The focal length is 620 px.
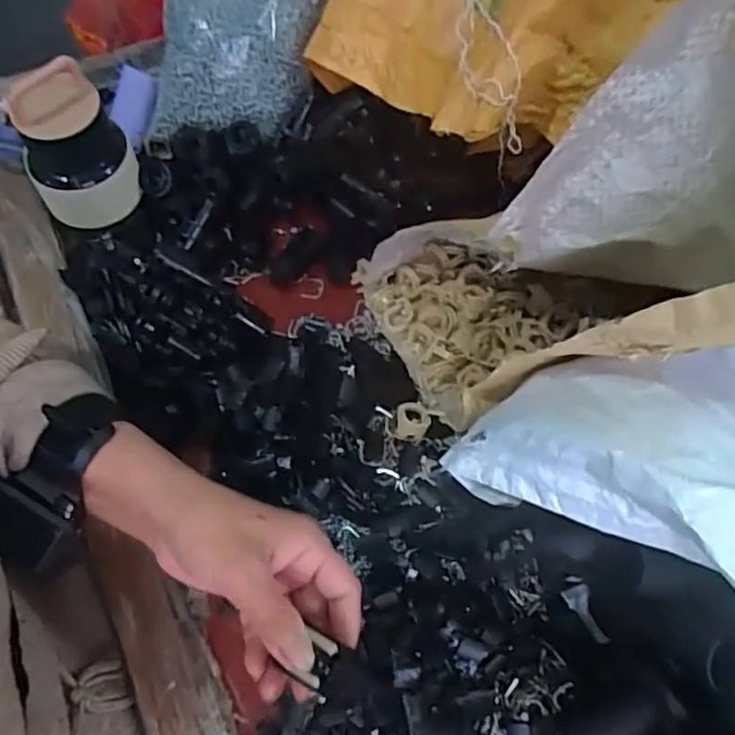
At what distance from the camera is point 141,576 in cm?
37.6

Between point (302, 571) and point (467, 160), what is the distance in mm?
383

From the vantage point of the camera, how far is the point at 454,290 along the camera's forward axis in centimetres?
47.4

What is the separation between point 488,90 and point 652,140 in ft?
0.430

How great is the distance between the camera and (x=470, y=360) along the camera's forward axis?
1.491 ft

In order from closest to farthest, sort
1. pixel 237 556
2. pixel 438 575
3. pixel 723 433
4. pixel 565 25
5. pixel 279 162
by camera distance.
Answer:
pixel 237 556 → pixel 723 433 → pixel 438 575 → pixel 565 25 → pixel 279 162

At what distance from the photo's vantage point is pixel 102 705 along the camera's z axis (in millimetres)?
331

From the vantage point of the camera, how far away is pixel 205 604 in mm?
388

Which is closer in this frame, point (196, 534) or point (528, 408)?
point (196, 534)

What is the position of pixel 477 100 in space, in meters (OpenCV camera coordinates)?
(0.072, -0.177, 0.431)

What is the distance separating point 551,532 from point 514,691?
0.096 m

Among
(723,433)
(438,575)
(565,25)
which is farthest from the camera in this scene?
(565,25)

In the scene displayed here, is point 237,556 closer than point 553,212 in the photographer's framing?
Yes

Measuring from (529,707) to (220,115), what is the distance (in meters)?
0.480

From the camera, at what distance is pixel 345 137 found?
1.756ft

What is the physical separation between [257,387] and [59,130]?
22.0 centimetres

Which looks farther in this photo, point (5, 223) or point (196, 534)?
point (5, 223)

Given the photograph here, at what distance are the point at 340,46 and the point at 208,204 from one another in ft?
0.502

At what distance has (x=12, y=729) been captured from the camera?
0.226 metres

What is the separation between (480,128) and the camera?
434mm

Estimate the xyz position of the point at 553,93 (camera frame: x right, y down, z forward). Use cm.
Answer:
(13.0, -19.2, 46.0)

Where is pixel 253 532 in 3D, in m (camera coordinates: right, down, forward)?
(-0.054, 0.078, 0.285)

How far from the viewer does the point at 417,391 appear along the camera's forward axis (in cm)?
45.0
